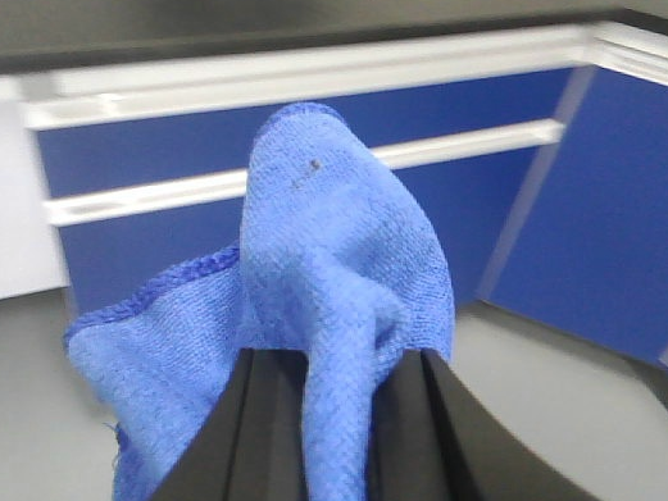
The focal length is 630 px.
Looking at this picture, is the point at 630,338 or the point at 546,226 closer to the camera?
the point at 546,226

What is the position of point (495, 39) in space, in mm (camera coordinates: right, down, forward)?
(214, -282, 839)

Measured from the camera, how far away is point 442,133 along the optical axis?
0.957m

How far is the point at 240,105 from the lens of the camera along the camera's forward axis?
2.602ft

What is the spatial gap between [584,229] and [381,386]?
1.123 metres

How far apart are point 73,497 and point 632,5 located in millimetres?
1122

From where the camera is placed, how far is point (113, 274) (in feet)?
3.029

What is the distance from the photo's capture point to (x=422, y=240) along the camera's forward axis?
0.139 metres

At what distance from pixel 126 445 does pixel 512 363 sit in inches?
50.76

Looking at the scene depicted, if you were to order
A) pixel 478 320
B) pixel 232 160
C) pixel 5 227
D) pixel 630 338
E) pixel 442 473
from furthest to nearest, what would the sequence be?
pixel 478 320 → pixel 630 338 → pixel 5 227 → pixel 232 160 → pixel 442 473

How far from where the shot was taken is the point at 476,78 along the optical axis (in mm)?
898

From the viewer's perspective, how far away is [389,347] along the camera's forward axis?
11.2 centimetres

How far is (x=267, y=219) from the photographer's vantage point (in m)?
0.132

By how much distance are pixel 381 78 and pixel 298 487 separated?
79.4 centimetres

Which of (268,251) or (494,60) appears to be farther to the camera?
(494,60)

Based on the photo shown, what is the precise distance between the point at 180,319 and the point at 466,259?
111.5 cm

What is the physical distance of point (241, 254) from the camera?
0.135m

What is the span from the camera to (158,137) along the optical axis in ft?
2.581

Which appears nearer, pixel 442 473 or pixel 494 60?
pixel 442 473

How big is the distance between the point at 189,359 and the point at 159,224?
0.772 m

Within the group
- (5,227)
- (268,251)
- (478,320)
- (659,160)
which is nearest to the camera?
(268,251)

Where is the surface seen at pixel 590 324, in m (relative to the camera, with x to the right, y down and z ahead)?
(0.514, 0.149, 1.290)

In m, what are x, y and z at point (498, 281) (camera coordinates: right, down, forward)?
(0.333, 0.062, 1.299)
